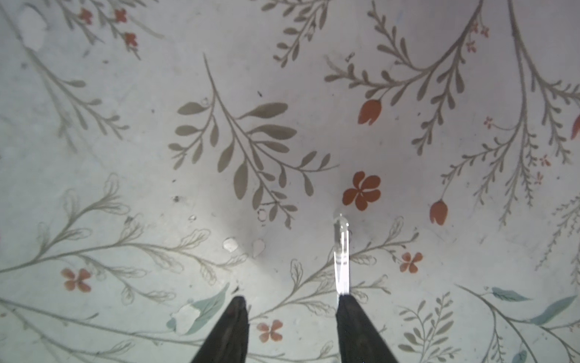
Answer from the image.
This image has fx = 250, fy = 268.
Q: So how far away from us is pixel <184, 275> in this picture, in cm? Roughly is fine. Just the number.
A: 11
Q: From the viewpoint of this shot, is pixel <363, 362> under 10 cm away? Return a boolean.
A: true
Q: Need the farther of pixel <71, 313> and pixel <510, 285> from the camera.
A: pixel <510, 285>
Q: camera to pixel <381, 123> distance pls
(in cm) Roughly is fine. Just the number.
A: 10
Q: Report the depth value at pixel <103, 251>. (in cm) Roughly is fine. Just the number.
A: 10
Q: Any idea how far pixel <510, 285> is from pixel <103, 251>, in cm? Roughly is fine. Just the number.
A: 20
